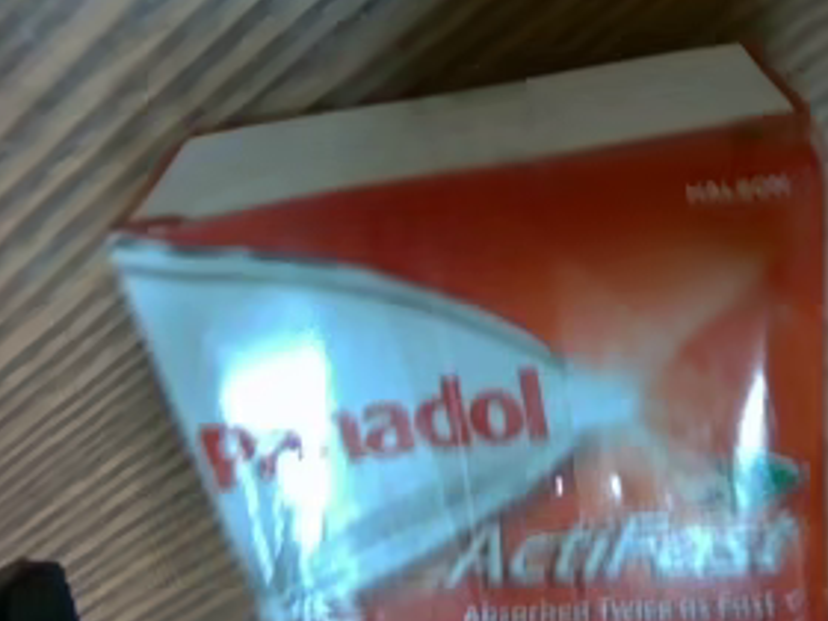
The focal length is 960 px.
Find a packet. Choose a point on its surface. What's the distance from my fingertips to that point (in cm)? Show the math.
Where the fingertips would meet: pixel (515, 617), depth: about 9.5 cm
Packet: pixel (477, 285), depth: about 9.6 cm
Ahead = object depth - fingertip depth = 9.6 - 9.5 = 0.1 cm
Right of the fingertips: about -0.4 cm
Down from the fingertips: about -3.3 cm
Distance = sqrt(ahead^2 + right^2 + down^2) = sqrt(0.1^2 + (-0.4)^2 + (-3.3)^2) = 3.3 cm
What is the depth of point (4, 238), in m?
0.126
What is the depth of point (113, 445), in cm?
14.0
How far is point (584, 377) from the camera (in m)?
0.099
